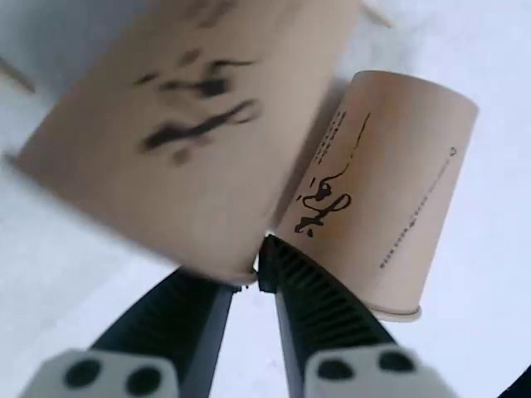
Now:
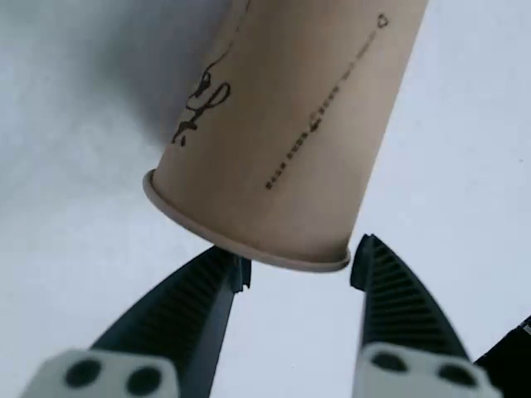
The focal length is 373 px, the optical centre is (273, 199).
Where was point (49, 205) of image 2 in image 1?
[162, 270]
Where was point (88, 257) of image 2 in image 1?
hidden
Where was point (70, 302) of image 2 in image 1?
hidden
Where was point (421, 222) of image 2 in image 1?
[450, 270]
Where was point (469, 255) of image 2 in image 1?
[491, 297]
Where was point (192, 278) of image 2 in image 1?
on the gripper
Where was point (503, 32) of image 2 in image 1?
[512, 113]
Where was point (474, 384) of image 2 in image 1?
on the gripper
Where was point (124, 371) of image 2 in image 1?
on the gripper
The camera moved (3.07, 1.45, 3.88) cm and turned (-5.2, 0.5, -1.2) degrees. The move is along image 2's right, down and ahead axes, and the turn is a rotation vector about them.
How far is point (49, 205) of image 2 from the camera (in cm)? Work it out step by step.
Match in image 1: (162, 270)
Lens distortion: small
Without the rotation = (162, 270) rotated by (5.2, -0.5, 1.2) degrees = (159, 233)
Shift in x = 159 - 49 = 110 px
Pixels from centre = 159 - 273 = -114 px
Depth = (focal length * move right - pixels from centre * move ahead) / shift = (373 * 3.07 - (-114) * 3.88) / 110 = (1145.11 - (-442.32)) / 110 = 1587.43 / 110 = 14.4 cm
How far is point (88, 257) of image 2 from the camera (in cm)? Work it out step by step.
Match in image 1: hidden, so can't triangulate
Depth ≈ 16.2 cm
